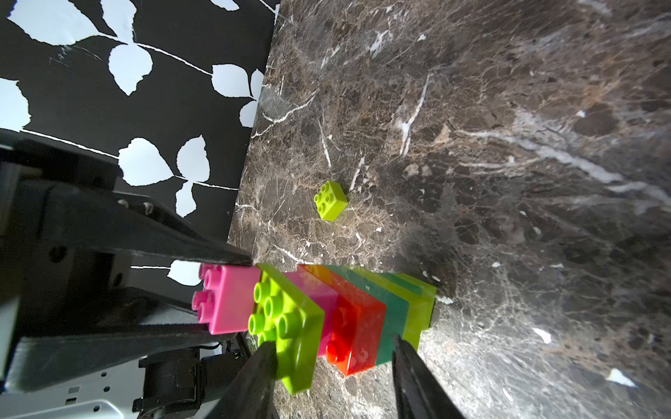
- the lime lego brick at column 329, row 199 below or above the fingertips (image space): above
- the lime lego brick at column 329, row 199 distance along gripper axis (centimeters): 18
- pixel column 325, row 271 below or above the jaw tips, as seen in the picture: above
